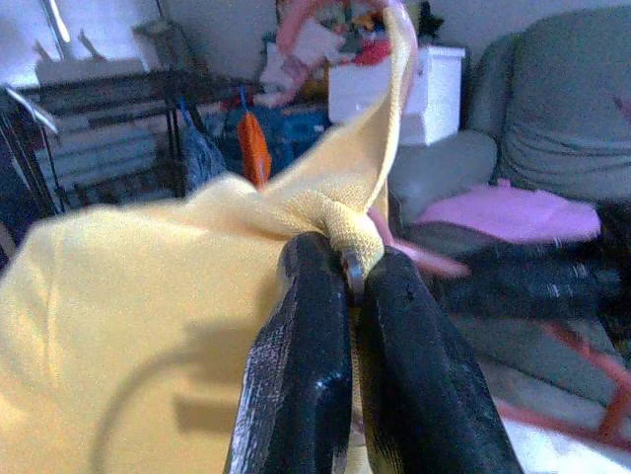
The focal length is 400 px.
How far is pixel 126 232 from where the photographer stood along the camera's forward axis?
5.43 inches

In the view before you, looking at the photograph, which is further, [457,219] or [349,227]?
[457,219]

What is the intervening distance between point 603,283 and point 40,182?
4.241ft

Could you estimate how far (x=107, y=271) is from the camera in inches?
5.43

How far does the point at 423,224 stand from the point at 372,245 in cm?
90.5

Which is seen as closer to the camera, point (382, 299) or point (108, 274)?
point (382, 299)

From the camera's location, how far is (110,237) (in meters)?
0.139

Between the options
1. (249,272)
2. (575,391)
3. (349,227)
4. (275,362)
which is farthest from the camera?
(575,391)

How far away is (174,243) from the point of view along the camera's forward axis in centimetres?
12.9

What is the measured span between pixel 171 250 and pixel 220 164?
79.1cm

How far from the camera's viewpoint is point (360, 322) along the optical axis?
0.246 feet

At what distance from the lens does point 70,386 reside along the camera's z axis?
13.9 cm

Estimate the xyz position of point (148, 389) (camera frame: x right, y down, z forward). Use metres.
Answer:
(-0.054, 0.048, 0.126)

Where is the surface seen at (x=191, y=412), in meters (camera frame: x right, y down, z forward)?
(-0.038, 0.052, 0.119)

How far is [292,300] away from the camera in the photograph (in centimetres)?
6.9

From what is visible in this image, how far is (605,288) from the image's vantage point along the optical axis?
0.520 ft

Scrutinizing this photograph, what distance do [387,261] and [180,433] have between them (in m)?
0.087

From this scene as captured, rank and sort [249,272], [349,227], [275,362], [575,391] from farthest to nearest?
1. [575,391]
2. [249,272]
3. [349,227]
4. [275,362]

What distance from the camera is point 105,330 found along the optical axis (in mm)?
136

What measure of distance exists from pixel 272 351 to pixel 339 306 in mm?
14

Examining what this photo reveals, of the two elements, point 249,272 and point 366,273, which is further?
point 249,272

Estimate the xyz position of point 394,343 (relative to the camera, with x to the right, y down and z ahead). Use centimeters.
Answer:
(1.2, 1.7, 6.3)
